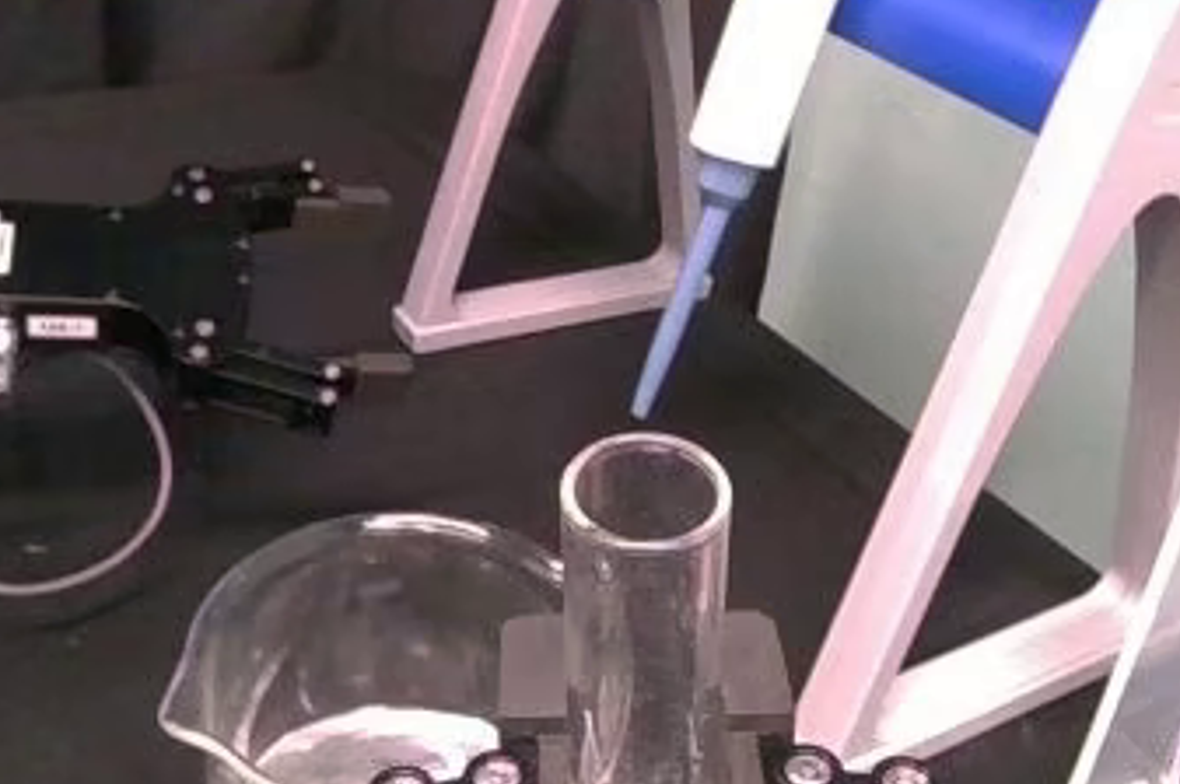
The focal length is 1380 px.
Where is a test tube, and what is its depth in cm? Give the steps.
Pixel: (642, 491)
Endpoints: (568, 684), (719, 684)
Span in pixels = 719 − 568 = 151 px
Real span ≈ 1.5 cm
Distance = focal length × real span ÷ span in pixels = 1380 × 1.5 ÷ 151 = 13.7 cm
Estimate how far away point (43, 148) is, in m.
0.789
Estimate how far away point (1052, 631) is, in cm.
48.7
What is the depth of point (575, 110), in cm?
101.2
